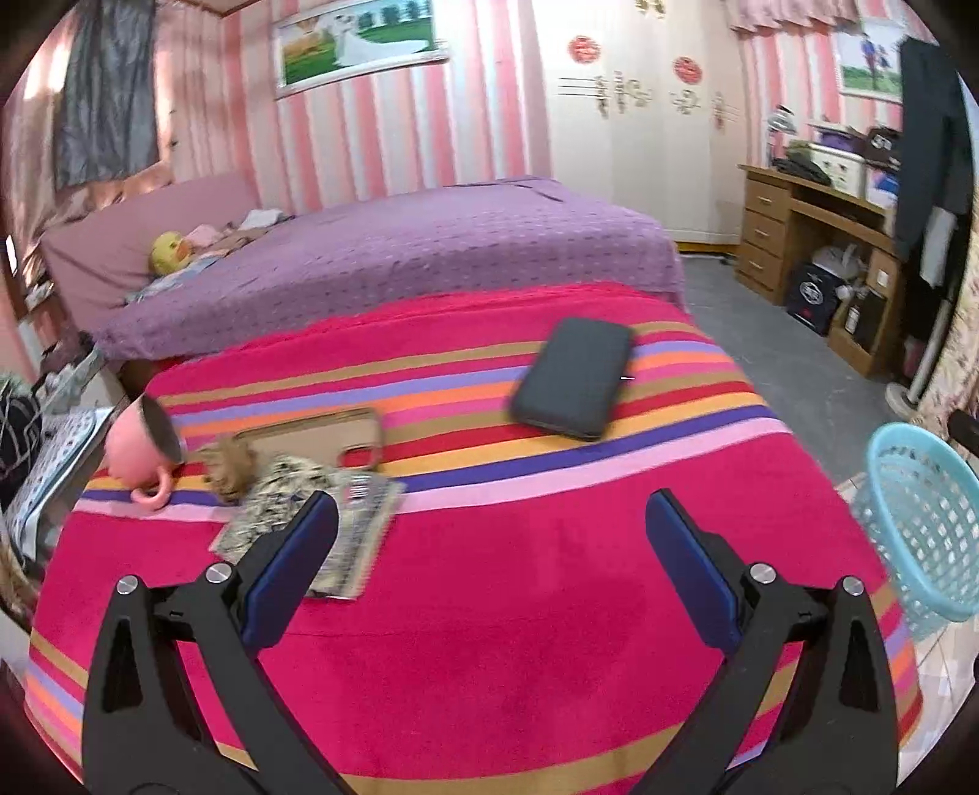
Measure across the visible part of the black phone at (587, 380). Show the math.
Actual span ≈ 8.0 cm
Opposite edges: (532, 362), (622, 391)
Span in the image = √((622 - 532)² + (391 - 362)²) = 95 px
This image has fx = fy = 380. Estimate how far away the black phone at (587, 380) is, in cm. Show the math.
Depth = focal length · actual span / span in the image = 380 · 8.0 / 95 = 32.0 cm
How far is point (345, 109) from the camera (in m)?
2.070
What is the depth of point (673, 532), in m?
0.087
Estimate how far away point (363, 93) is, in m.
2.020
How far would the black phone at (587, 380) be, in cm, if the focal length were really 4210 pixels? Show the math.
Depth = focal length · actual span / span in the image = 4210 · 8.0 / 95 = 354.5 cm
